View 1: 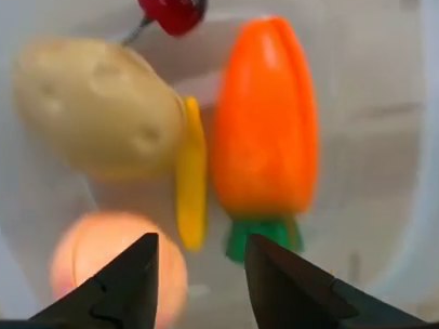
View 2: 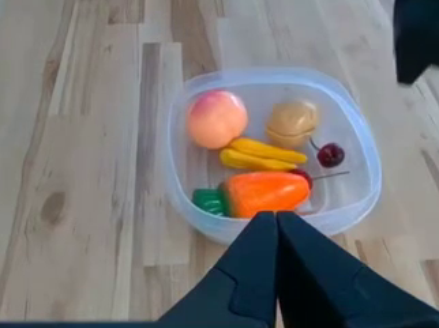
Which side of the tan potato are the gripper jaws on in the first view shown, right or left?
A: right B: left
A
